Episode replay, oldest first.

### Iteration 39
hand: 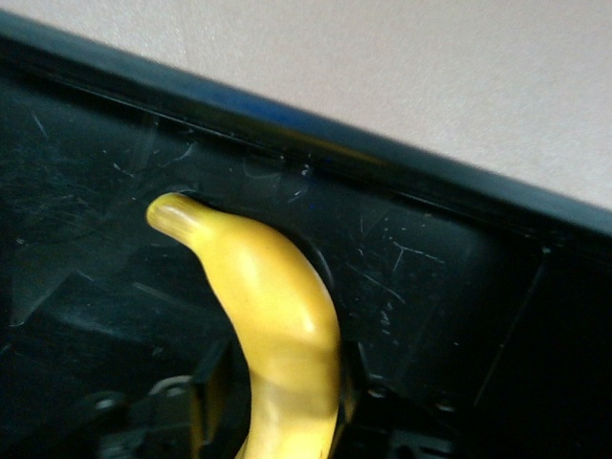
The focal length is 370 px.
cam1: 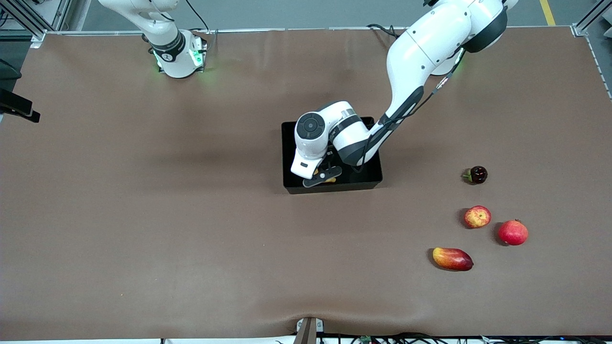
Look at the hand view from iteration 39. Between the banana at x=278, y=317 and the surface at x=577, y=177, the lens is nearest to the banana at x=278, y=317.

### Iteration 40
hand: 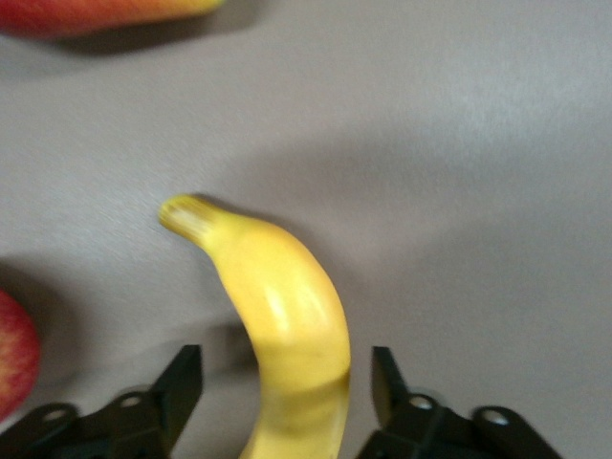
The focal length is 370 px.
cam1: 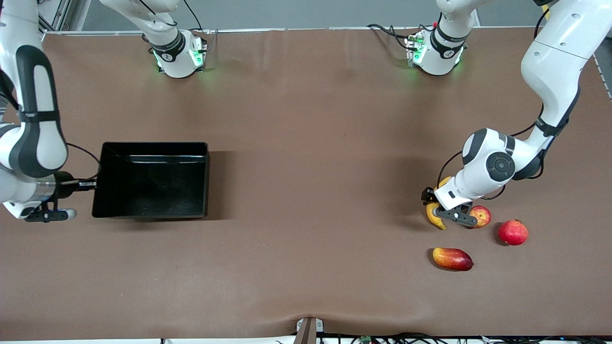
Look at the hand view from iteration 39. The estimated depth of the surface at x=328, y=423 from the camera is 14 cm.
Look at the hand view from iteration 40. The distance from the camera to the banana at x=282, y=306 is 14 cm.
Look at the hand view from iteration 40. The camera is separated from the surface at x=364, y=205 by 17 cm.
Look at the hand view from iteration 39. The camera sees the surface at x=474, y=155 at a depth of 15 cm.
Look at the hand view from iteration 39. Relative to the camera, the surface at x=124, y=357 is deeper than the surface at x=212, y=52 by 3 cm.
